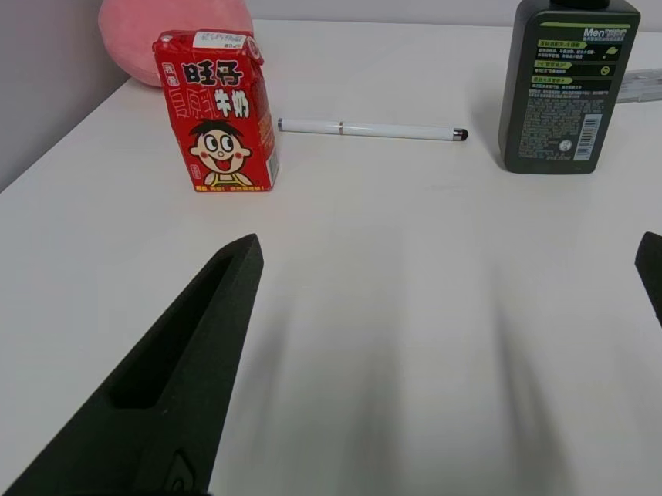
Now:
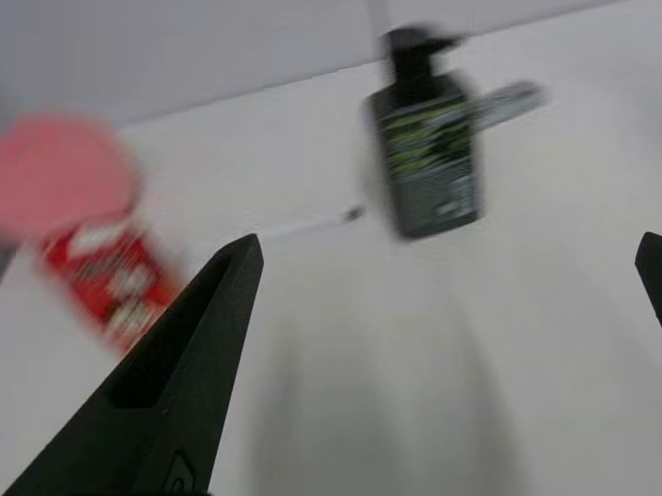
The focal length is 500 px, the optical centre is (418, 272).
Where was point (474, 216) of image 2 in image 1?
[585, 167]
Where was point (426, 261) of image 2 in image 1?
[525, 193]
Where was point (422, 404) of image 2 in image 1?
[493, 313]
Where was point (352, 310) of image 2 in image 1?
[438, 213]
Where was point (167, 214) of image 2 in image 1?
[272, 92]
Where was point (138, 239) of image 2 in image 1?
[254, 60]
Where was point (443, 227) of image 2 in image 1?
[550, 170]
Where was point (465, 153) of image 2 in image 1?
[605, 86]
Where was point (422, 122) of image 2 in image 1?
[578, 30]
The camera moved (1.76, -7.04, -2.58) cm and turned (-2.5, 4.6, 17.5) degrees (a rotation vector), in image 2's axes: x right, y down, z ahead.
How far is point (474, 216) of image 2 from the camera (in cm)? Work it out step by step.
In image 1: (585, 167)
Lens distortion: small
Corrected for the turn = (585, 167) rotated by (2.5, -4.6, -17.5) degrees = (502, 108)
Shift in y = 108 - 216 = -108 px
Pixels from centre = 108 - 272 = -164 px
Depth = (focal length * move down - pixels from centre * move ahead) / shift = (500 * (-7.04) - (-164) * (-2.58)) / (-108) = (-3520 - 423.12) / (-108) = -3943.12 / (-108) = 36.5 cm
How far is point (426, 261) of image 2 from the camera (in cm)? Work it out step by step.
In image 1: (525, 193)
Lens distortion: small
Corrected for the turn = (525, 193) rotated by (2.5, -4.6, -17.5) degrees = (453, 149)
Shift in y = 149 - 261 = -112 px
Pixels from centre = 149 - 272 = -123 px
Depth = (focal length * move down - pixels from centre * move ahead) / shift = (500 * (-7.04) - (-123) * (-2.58)) / (-112) = (-3520 - 317.34) / (-112) = -3837.34 / (-112) = 34.3 cm
